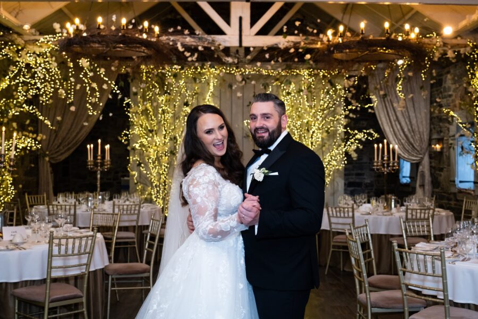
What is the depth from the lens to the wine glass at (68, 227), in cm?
583.6
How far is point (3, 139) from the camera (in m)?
6.012
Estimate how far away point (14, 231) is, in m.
5.402
